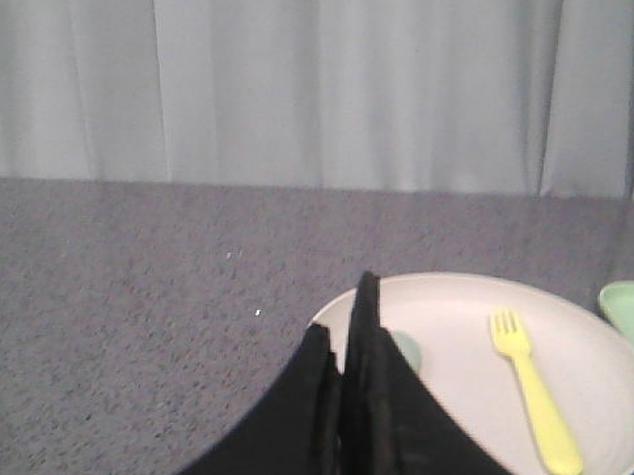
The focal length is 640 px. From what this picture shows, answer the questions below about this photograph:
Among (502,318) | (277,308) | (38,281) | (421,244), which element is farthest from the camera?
(421,244)

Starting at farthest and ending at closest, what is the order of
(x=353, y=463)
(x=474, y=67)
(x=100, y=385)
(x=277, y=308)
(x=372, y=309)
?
(x=474, y=67), (x=277, y=308), (x=100, y=385), (x=372, y=309), (x=353, y=463)

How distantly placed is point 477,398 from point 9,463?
0.284 metres

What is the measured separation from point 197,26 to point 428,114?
0.894 ft

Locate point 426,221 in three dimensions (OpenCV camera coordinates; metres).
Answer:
(0.117, -0.017, 0.683)

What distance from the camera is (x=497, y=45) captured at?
689mm

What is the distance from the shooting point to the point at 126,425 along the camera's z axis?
0.408m

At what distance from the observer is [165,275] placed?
576mm

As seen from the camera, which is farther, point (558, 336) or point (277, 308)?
point (277, 308)

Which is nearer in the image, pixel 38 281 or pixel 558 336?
pixel 558 336

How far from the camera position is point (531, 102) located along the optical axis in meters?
0.715

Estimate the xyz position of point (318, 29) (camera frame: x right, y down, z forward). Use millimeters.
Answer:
(2, -227, 698)

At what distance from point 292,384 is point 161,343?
1.335ft

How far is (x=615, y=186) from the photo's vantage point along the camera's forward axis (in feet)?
2.458

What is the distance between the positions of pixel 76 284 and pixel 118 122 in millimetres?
255

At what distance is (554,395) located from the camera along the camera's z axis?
42.1 centimetres

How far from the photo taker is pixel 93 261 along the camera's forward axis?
600 mm

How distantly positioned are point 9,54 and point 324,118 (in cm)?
34.8

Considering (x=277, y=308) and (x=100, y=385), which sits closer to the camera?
(x=100, y=385)

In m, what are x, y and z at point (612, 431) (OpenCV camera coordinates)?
(0.180, 0.118, 0.386)

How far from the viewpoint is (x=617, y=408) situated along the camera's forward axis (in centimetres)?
40.0

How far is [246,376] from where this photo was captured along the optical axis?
45.0cm

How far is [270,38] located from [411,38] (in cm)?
15.4
